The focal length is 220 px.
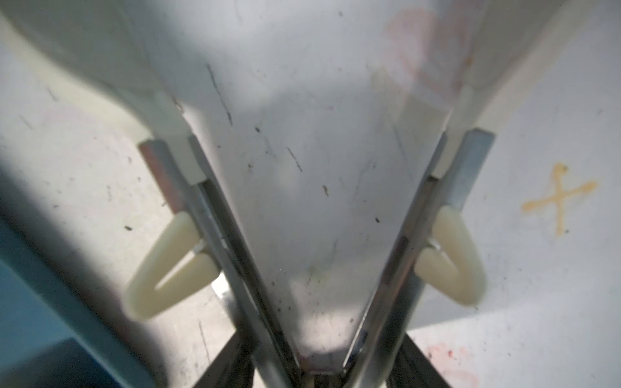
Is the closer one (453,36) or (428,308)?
(453,36)

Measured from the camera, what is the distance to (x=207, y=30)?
6.8 cm

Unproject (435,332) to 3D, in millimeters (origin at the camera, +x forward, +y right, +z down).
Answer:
(97, 53, 54)

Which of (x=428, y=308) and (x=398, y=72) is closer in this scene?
(x=398, y=72)

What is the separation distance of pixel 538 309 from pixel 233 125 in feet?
0.468

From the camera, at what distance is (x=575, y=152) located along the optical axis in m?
0.077

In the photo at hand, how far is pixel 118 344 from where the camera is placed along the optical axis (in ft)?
0.300

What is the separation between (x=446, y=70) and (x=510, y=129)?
0.030 meters

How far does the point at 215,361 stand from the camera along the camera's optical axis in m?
0.067

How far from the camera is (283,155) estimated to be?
3.06 inches

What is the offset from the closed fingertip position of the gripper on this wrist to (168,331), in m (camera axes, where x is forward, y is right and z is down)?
(0.003, -0.064, 0.003)

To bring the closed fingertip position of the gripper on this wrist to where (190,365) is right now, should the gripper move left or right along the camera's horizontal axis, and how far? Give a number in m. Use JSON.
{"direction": "left", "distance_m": 0.058}

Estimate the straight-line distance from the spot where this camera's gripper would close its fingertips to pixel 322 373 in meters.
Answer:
0.026

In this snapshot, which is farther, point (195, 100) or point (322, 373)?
point (322, 373)

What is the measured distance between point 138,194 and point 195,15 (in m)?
0.060

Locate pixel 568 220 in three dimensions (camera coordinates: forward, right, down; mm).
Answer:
(84, 97, 6)

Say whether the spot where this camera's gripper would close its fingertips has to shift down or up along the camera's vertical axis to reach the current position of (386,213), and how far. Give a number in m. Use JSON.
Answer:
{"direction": "up", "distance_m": 0.047}

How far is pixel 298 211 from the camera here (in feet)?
0.273

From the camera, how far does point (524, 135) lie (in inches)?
2.98

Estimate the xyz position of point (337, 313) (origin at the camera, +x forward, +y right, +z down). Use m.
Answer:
(0.095, 0.010, 0.045)

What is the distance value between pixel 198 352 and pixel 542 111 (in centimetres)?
16.2

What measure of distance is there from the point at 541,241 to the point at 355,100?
0.089m

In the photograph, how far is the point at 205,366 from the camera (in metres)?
0.102

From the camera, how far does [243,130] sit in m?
0.076

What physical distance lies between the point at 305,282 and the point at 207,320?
0.047 metres
